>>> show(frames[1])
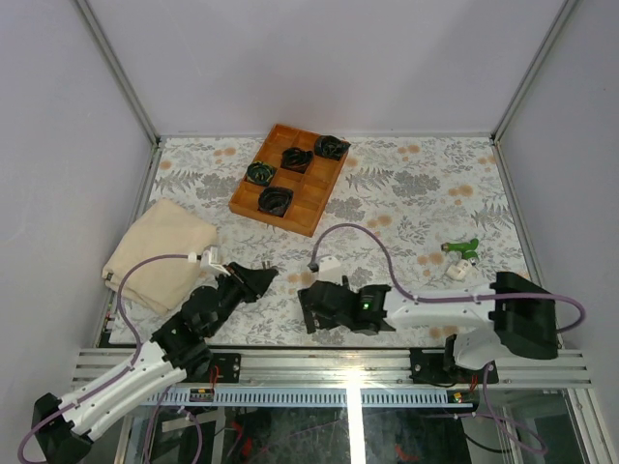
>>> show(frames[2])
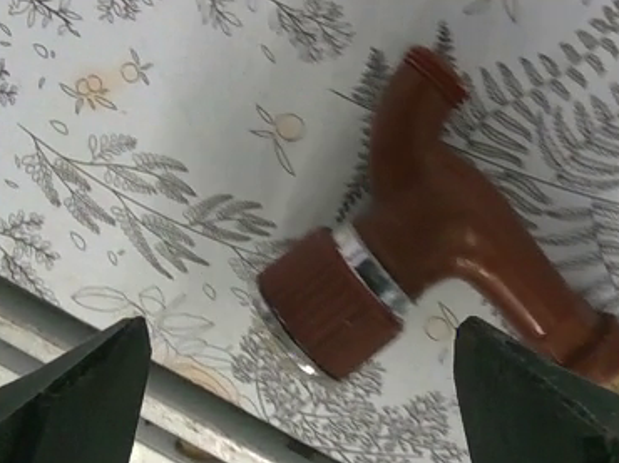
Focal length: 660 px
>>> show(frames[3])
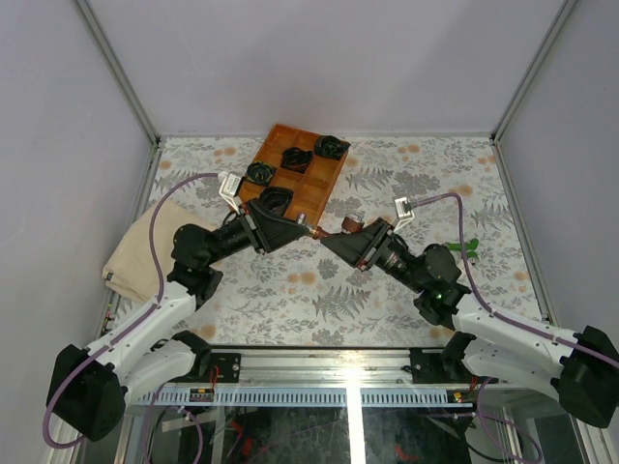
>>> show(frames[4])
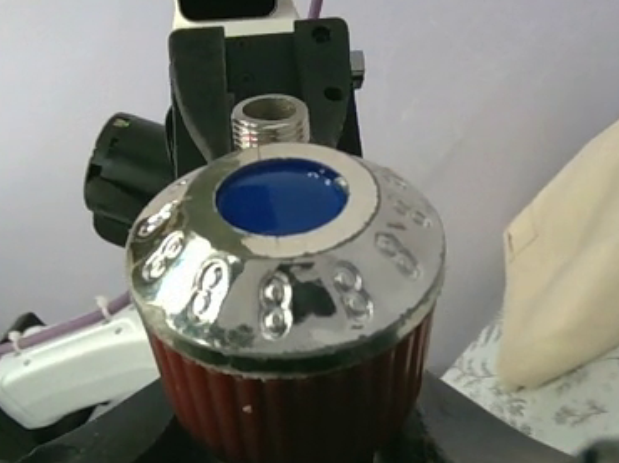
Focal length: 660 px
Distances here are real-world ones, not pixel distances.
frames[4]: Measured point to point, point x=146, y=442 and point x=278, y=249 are 29mm apart.
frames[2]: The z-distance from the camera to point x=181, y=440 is 222mm.
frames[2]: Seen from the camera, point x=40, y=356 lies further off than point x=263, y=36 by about 40mm.
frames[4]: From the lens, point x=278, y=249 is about 74mm away.
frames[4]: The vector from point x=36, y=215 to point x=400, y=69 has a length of 439mm.
